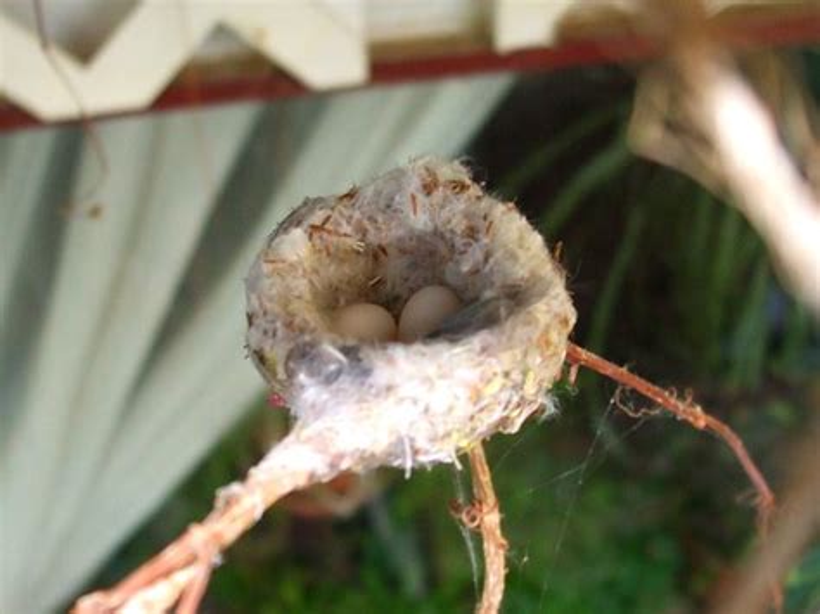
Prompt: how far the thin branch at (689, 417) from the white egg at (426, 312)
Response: 4.1 cm.

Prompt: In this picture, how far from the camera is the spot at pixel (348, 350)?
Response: 22.2 cm.

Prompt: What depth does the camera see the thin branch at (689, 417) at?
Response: 24.2 cm.

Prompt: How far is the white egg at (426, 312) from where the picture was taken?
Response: 25.2 cm.

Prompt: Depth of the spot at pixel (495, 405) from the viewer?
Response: 22.4 cm.

